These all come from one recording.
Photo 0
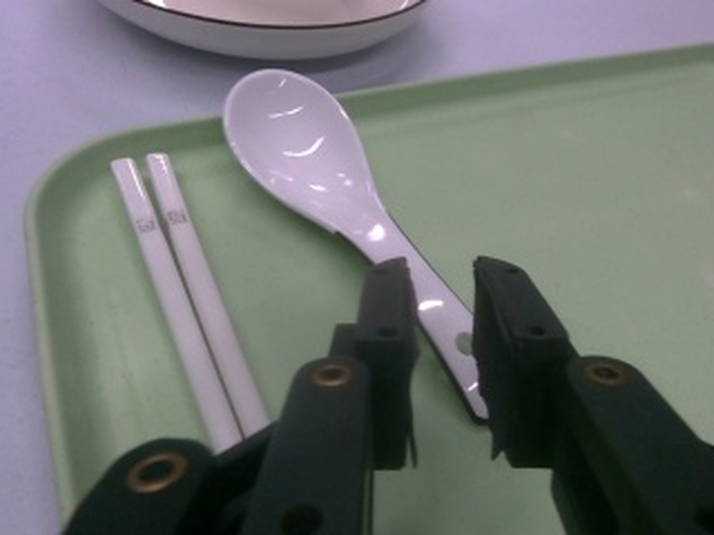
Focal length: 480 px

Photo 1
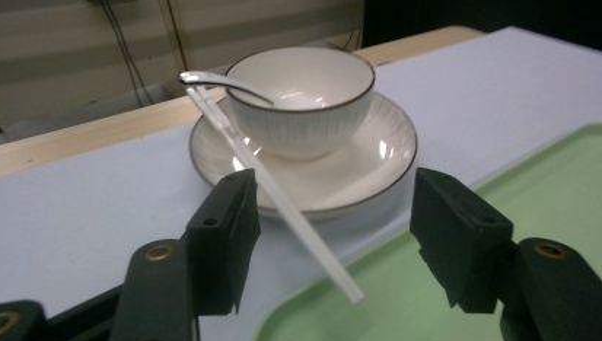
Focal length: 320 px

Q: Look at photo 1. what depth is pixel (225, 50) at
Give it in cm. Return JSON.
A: {"estimate_cm": 143.4}
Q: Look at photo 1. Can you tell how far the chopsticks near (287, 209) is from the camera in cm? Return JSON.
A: {"estimate_cm": 18.6}
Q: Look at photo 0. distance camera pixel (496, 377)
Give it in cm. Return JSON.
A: {"estimate_cm": 8.0}
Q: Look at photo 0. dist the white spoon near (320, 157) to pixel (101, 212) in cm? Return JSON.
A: {"estimate_cm": 6.8}
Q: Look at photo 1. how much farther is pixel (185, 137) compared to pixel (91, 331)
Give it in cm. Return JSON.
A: {"estimate_cm": 24.5}
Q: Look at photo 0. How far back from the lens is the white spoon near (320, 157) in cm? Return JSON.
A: {"estimate_cm": 16.1}
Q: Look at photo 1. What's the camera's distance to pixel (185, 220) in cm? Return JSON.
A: {"estimate_cm": 22.6}
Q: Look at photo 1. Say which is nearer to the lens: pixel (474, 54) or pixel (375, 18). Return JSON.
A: {"estimate": "pixel (474, 54)"}
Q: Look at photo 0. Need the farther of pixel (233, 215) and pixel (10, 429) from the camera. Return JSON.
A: {"estimate": "pixel (233, 215)"}
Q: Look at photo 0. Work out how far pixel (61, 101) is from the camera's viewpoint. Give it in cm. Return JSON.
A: {"estimate_cm": 18.5}
